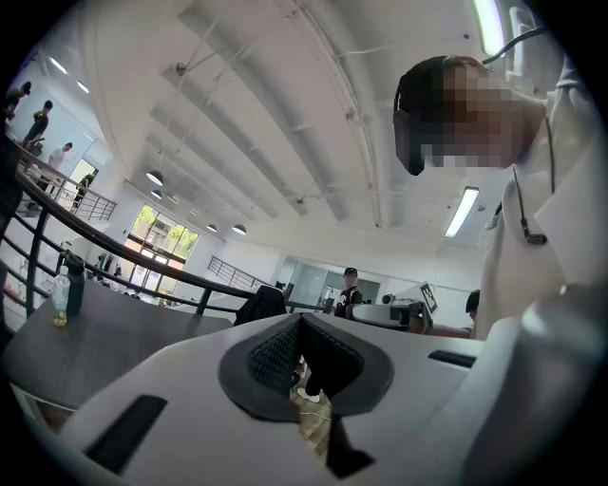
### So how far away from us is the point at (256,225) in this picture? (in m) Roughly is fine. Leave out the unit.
5.8

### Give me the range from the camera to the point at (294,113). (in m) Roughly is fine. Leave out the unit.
1.8

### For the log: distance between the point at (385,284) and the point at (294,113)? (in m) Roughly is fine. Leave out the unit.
4.8

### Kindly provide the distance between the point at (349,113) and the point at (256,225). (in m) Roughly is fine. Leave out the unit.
5.2

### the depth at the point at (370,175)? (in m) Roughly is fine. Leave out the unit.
2.1

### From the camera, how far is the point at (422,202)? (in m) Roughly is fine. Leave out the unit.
2.2

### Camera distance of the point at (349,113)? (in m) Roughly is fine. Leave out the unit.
1.4

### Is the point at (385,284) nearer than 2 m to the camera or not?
No

